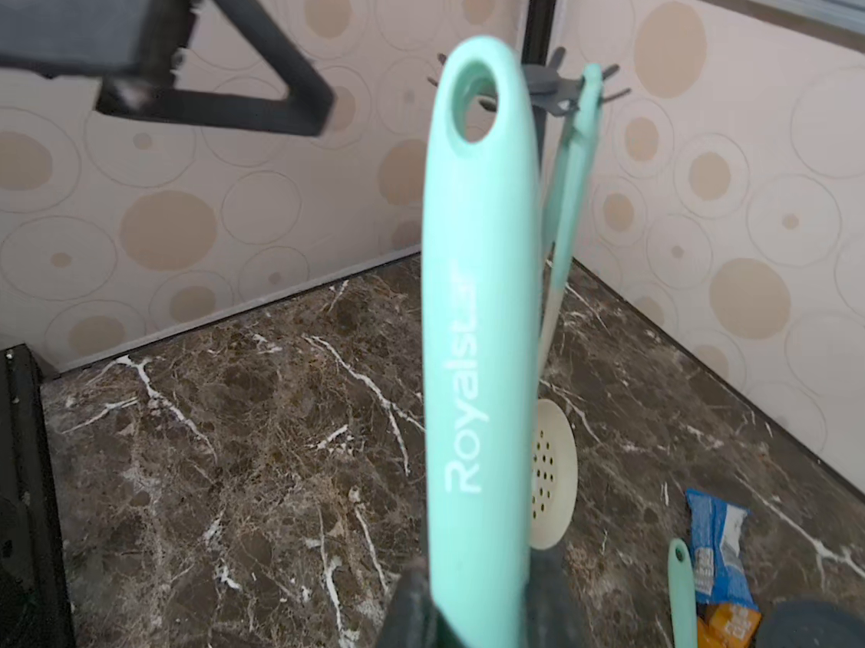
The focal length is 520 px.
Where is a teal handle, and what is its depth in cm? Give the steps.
Position in the image: (480, 199)
Edge pixels: (425, 396), (534, 398)
Size in the image = √((534 - 425)² + (398 - 396)²) = 109 px
Physical size ≈ 1.8 cm
Distance = focal length · physical size / size in the image = 520 · 1.8 / 109 = 8.6 cm
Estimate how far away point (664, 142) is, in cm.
70.3
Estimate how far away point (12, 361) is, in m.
0.582
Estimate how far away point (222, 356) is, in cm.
62.3
